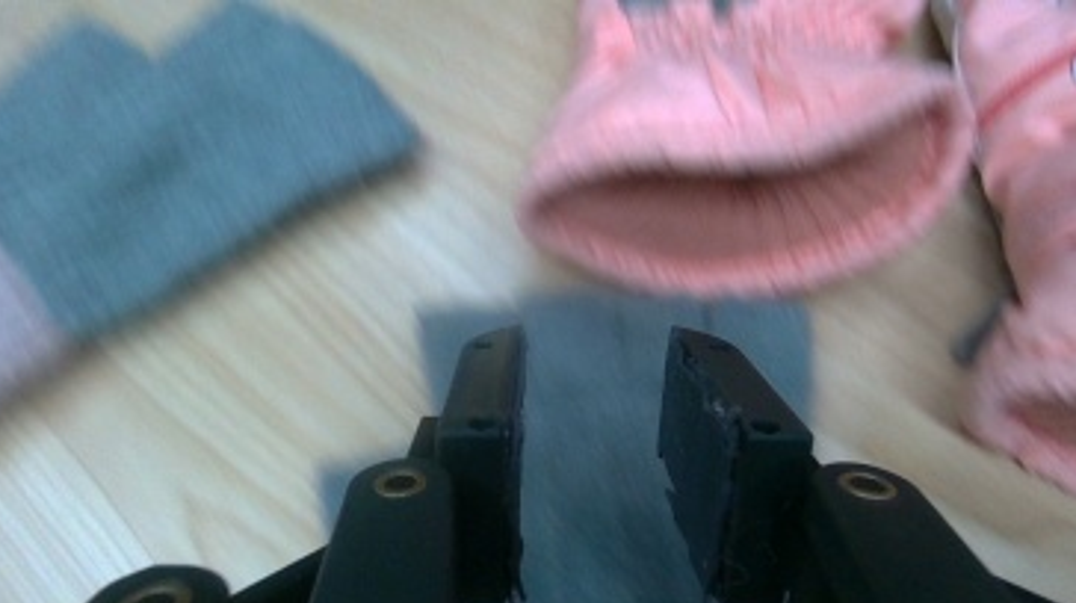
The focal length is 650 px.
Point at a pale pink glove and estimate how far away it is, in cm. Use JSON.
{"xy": [755, 149], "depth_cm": 13.1}
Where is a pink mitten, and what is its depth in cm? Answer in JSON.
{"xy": [1056, 57], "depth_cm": 16.5}
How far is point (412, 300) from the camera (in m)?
0.168
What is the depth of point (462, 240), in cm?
17.6
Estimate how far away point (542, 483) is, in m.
0.147
